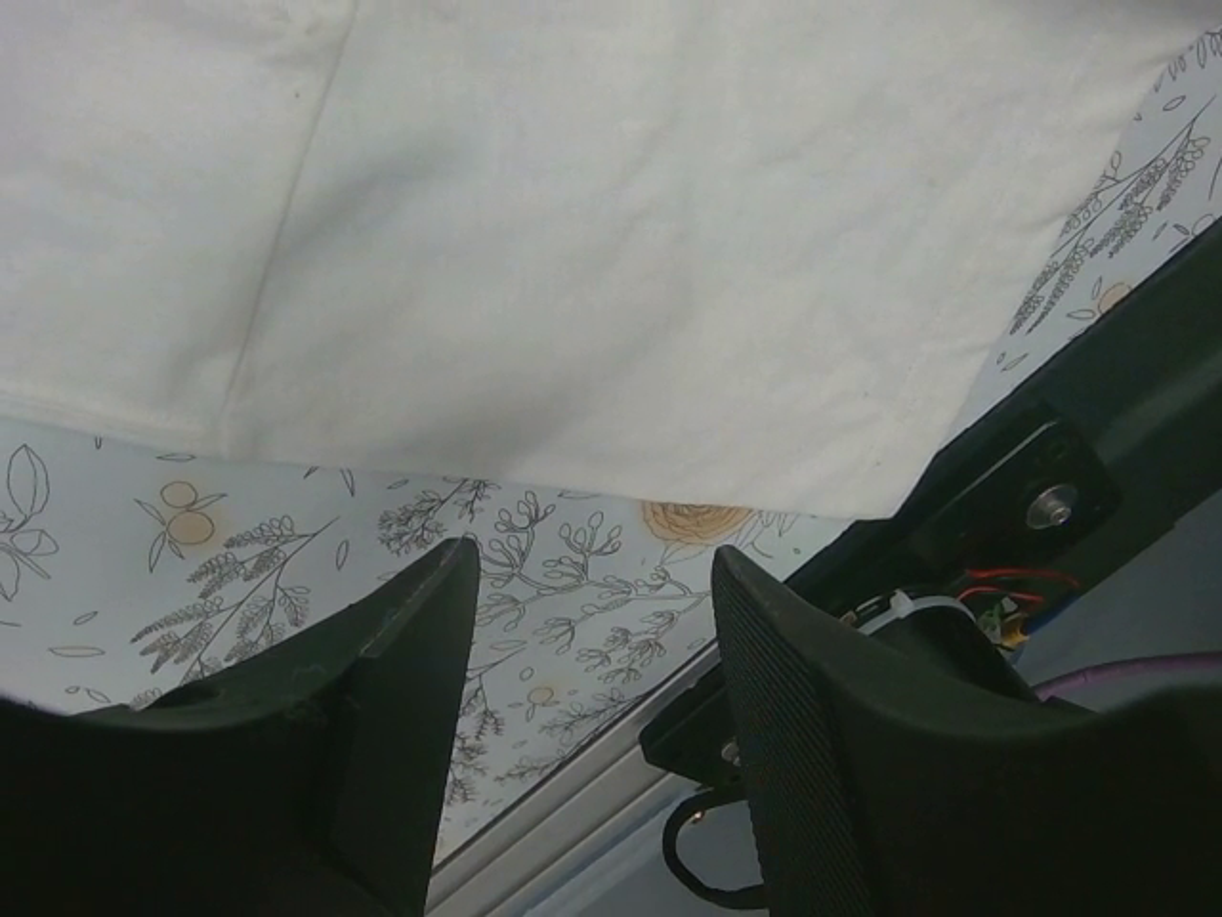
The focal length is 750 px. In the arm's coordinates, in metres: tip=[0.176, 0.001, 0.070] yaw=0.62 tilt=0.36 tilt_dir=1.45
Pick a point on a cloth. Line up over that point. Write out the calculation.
Cloth: at (655, 249)
Going straight down, the gripper lands at: (536, 406)
Gap right in the picture ≈ 0.030 m
Gap up in the picture ≈ 0.040 m
Picture right, in the arm's axes = (cos(yaw), sin(yaw)) = (cos(0.62), sin(0.62)) = (0.814, 0.581)
Picture up, in the arm's axes = (-sin(yaw), cos(yaw)) = (-0.581, 0.814)
Move = gap right × picture right + gap up × picture up = 0.030 × (0.814, 0.581) + 0.040 × (-0.581, 0.814) = (0.001, 0.050) m
Goal = tip + move = (0.176, 0.001) + (0.001, 0.050) = (0.177, 0.051) m
Distance to move = √(0.001² + 0.050²) = 0.050 m
Already lined up (within 0.02 m)? 0.050 ≥ 0.02, so no
